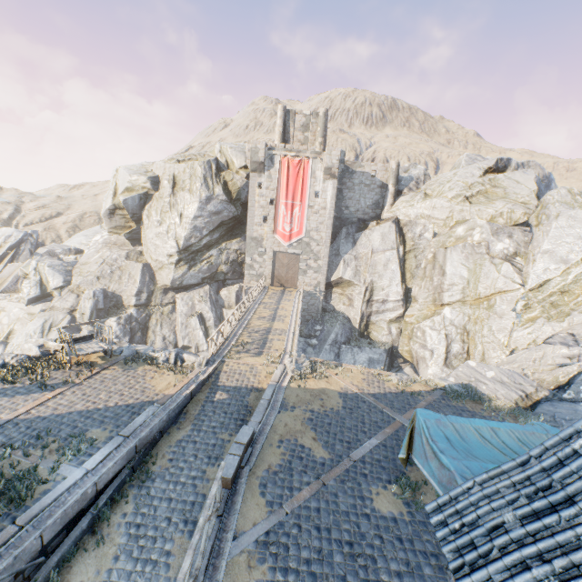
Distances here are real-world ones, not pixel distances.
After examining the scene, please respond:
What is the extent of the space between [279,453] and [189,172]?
3120cm

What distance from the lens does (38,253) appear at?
115 ft

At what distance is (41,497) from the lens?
7.30 metres

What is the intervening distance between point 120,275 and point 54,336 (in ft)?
28.9

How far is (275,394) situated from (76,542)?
728 cm

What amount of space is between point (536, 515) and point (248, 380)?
11.7 metres

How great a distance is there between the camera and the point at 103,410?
34.8ft

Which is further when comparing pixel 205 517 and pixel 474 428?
pixel 474 428

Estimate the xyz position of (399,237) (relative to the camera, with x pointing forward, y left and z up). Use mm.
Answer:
(30469, -11378, 5570)

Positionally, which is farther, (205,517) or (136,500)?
(136,500)

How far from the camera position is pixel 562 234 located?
20.4m

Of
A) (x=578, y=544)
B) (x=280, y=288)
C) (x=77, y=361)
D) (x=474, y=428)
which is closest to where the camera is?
(x=578, y=544)

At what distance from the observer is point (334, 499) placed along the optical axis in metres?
7.99

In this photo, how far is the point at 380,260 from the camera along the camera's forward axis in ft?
99.9

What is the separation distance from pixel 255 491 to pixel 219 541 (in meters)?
1.51

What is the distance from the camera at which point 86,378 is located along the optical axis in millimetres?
12383

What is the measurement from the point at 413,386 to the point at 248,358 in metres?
8.38

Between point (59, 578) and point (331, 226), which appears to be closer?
point (59, 578)

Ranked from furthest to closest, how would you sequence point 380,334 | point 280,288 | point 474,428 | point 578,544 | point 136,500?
1. point 280,288
2. point 380,334
3. point 136,500
4. point 474,428
5. point 578,544

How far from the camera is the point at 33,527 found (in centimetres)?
659

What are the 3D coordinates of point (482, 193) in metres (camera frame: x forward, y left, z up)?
(28.20, -18.55, 9.47)

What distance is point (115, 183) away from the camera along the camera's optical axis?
37.0 metres

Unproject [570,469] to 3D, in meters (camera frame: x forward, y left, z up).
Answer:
(3.37, -3.24, -2.07)
